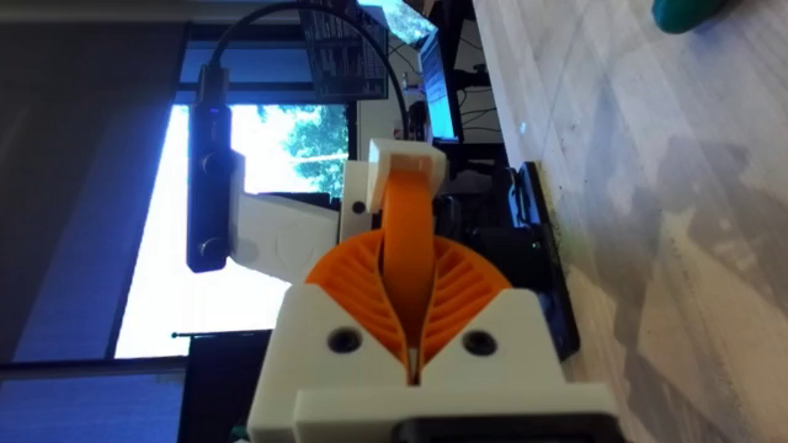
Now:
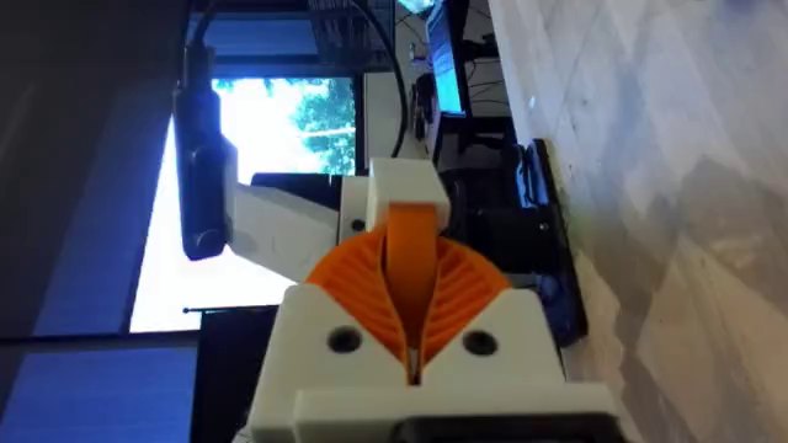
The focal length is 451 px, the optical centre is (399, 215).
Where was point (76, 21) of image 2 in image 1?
[74, 47]
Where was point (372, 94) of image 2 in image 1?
[365, 121]
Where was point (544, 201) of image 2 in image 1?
[536, 220]
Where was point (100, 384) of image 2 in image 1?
[82, 413]
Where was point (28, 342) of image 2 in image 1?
[8, 369]
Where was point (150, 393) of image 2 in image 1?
[134, 421]
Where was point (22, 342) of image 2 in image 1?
[2, 369]
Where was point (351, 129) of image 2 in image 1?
[343, 155]
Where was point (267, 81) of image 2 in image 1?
[260, 108]
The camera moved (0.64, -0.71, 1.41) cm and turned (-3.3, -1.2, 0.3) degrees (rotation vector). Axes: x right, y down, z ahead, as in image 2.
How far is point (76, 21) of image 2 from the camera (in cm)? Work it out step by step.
In image 1: (74, 47)
Lens distortion: small
With the camera's turn undone = (74, 47) rotated by (3.3, 1.2, -0.3) degrees = (80, 21)
Parallax in x = 80 - 76 = 4 px, too small to triangulate
Estimated depth ~ 256.9 cm
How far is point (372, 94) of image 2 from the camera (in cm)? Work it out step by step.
In image 1: (365, 121)
Lens distortion: small
With the camera's turn undone = (365, 121) rotated by (3.3, 1.2, -0.3) degrees = (374, 94)
Parallax in x = 374 - 372 = 2 px, too small to triangulate
Estimated depth ~ 239.8 cm
